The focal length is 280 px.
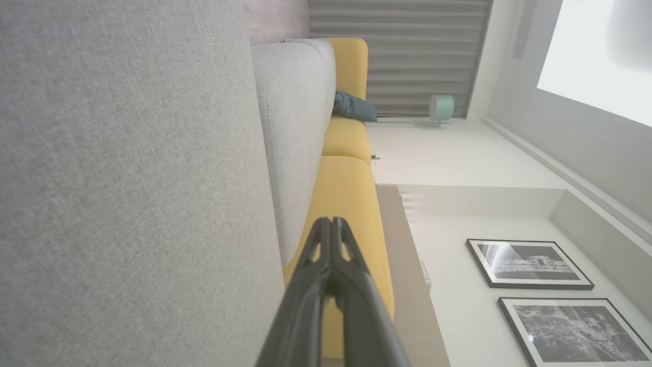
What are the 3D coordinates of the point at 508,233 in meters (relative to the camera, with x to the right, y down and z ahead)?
(1.321, 0.361, 1.934)

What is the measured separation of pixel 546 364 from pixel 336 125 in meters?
1.898

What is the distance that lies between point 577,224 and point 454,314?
1.236m

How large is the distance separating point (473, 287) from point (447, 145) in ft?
5.205

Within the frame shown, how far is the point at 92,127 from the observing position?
13.3 cm

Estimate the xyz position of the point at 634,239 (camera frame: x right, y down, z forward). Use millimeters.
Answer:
(1744, 312, 1423)

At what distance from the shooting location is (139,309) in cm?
16.0

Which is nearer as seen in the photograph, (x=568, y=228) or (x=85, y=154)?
(x=85, y=154)

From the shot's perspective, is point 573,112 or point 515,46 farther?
point 515,46

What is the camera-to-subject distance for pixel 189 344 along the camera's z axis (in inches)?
8.10

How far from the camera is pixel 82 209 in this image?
0.418 feet

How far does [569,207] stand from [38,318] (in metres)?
2.582

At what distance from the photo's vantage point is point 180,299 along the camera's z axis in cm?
19.6

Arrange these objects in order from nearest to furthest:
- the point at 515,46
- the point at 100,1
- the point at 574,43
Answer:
the point at 100,1 < the point at 574,43 < the point at 515,46

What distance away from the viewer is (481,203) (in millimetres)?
2066

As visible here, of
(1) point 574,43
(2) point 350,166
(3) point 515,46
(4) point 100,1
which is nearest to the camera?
(4) point 100,1

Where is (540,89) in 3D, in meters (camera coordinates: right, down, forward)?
(2.051, -0.903, 2.596)

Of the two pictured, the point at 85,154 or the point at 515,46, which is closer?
the point at 85,154

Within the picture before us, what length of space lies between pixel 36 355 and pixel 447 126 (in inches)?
142.10

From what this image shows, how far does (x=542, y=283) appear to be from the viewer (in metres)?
1.476

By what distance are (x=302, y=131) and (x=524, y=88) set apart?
3.027 m

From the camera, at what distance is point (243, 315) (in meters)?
0.306

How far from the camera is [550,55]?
95.62 inches
